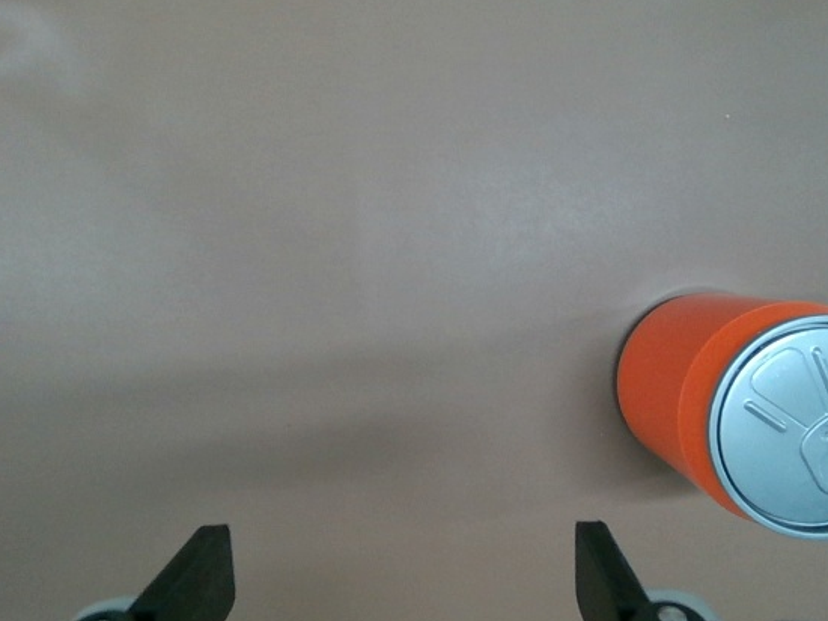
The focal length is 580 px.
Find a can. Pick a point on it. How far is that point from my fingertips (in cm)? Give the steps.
Where the fingertips would meet: at (405, 531), depth: about 16.4 cm
Can: at (782, 406), depth: about 41.4 cm
Forward = object depth - fingertip depth = 41.4 - 16.4 = 25.0 cm
Right of the fingertips: about 25.3 cm
Down from the fingertips: about 0.3 cm
Distance = sqrt(forward^2 + right^2 + down^2) = sqrt(25.0^2 + 25.3^2 + 0.3^2) = 35.6 cm
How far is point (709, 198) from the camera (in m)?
0.595
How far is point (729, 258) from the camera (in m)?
0.600
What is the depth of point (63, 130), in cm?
59.1
